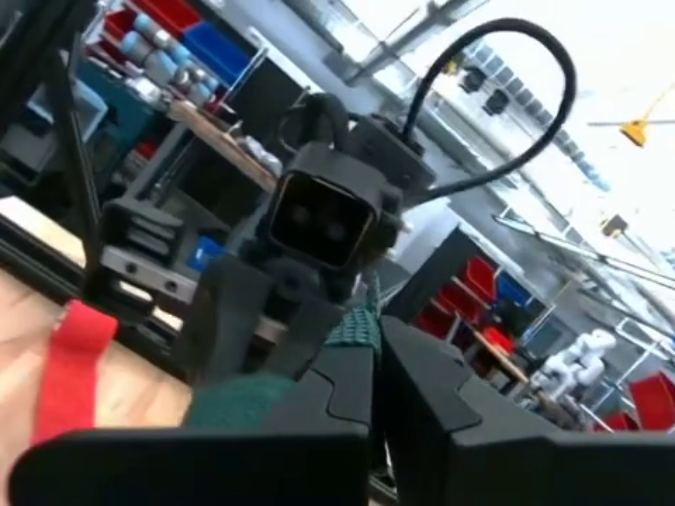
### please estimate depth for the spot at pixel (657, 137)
356 cm

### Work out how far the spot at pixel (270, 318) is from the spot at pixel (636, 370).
339 cm

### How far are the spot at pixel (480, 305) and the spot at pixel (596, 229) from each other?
139 cm

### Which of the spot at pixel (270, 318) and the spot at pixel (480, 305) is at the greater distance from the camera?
the spot at pixel (480, 305)

